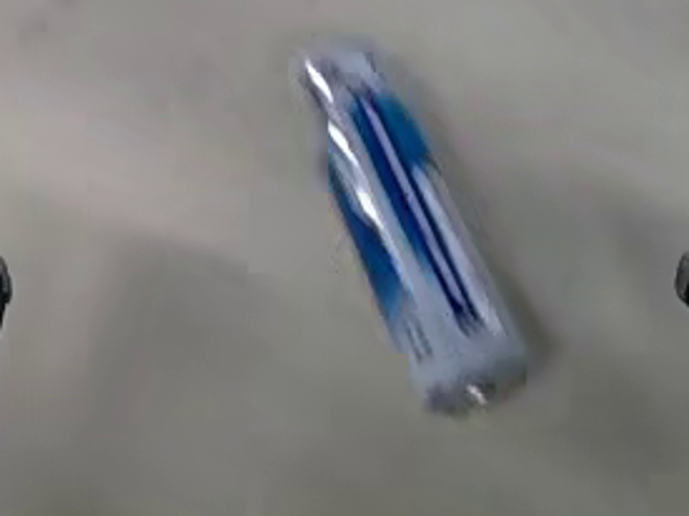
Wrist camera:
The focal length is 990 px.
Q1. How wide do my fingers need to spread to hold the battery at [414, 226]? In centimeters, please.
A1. 1.4 cm

